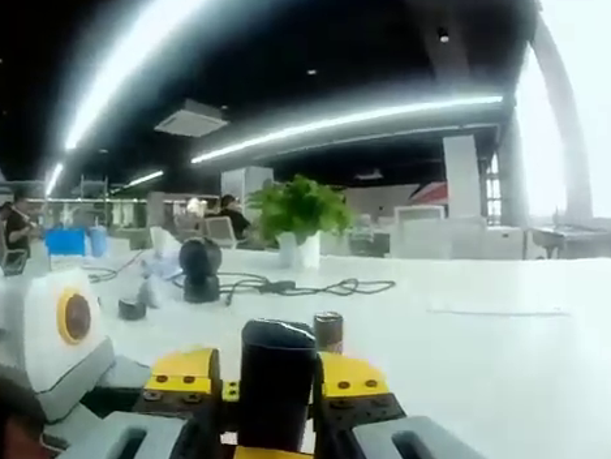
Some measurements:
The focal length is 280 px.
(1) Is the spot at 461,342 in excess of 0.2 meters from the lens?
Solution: Yes
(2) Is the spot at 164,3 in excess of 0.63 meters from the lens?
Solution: Yes
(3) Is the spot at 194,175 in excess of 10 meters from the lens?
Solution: No
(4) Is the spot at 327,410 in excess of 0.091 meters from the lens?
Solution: No
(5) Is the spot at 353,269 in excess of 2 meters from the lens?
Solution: No
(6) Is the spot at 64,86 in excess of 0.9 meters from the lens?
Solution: Yes
